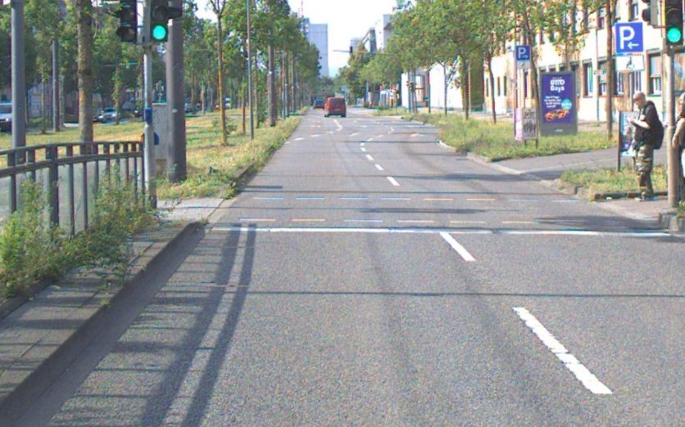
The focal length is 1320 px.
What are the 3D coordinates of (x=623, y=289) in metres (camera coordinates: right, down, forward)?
(2.39, 0.62, 11.34)

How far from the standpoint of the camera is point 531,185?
1022 inches

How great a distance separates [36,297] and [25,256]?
11.9 inches

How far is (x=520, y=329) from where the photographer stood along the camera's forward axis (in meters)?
9.37

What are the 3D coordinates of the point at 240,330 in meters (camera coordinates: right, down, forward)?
(-0.71, 0.77, 9.25)

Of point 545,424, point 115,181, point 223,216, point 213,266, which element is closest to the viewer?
point 545,424

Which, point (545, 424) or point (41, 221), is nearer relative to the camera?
point (545, 424)

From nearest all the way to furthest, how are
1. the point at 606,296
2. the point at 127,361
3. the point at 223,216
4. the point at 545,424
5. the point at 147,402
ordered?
1. the point at 545,424
2. the point at 147,402
3. the point at 127,361
4. the point at 606,296
5. the point at 223,216

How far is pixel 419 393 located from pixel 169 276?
202 inches

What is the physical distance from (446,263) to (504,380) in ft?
18.3

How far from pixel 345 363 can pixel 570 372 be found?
4.39 feet

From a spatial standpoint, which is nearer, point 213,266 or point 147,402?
point 147,402

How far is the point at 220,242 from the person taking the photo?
587 inches

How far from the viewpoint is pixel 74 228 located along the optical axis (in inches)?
422

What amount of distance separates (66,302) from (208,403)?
9.02 ft

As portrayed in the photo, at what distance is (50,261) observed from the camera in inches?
389

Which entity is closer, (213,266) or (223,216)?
(213,266)

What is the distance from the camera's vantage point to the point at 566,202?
21.7 meters

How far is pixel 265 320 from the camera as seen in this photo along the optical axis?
972cm

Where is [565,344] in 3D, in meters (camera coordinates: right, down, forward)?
(1.46, 0.81, 8.72)

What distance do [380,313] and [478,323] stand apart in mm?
760

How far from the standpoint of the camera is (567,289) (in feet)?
37.1

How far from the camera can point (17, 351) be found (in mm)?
7615
